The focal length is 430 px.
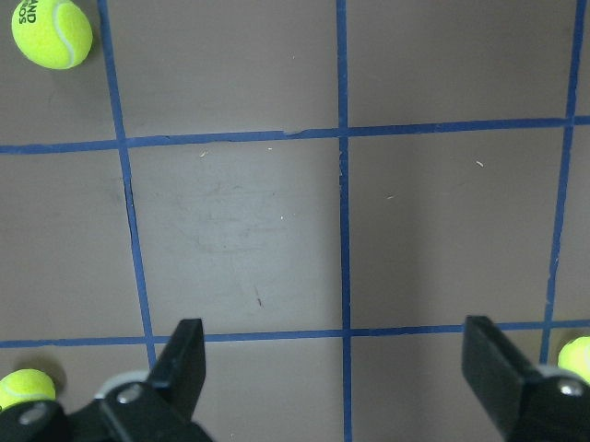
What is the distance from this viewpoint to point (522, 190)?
474mm

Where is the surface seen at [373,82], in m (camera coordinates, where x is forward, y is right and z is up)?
(0.447, 0.074, 0.143)

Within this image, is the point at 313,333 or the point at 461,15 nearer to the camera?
the point at 461,15

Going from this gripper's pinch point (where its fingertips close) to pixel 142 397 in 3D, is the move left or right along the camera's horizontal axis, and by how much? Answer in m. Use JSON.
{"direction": "left", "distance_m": 0.048}

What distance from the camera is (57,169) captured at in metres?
0.47

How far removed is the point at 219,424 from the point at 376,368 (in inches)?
8.43

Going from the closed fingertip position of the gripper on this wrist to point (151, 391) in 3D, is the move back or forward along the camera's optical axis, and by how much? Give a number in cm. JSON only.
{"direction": "back", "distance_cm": 5.7}

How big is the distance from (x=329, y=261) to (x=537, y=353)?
11.09 inches

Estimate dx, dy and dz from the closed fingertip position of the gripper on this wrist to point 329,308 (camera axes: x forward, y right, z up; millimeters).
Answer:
(352, 20, -68)

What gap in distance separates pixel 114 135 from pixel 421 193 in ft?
1.11

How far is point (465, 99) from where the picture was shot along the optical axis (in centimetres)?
45.1

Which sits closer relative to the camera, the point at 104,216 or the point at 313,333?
the point at 104,216

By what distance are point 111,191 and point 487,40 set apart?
1.409 ft

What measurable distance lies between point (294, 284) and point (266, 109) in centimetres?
20.1

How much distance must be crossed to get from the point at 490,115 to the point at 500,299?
0.701ft

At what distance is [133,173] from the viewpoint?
473 mm

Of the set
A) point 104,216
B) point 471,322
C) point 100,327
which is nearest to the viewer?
point 471,322

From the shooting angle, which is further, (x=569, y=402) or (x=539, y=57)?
(x=539, y=57)

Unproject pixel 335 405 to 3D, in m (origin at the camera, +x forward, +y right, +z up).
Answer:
(0.544, 0.041, -0.235)

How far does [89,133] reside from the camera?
1.516ft

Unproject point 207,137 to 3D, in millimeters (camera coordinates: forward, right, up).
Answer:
(463, -102, 88)

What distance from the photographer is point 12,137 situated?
0.46 meters

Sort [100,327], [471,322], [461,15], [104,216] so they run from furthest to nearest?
1. [100,327]
2. [104,216]
3. [461,15]
4. [471,322]

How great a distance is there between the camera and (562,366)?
0.52 meters

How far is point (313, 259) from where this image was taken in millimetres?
496

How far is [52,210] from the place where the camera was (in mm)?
484

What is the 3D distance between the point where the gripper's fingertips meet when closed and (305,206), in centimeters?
32.6
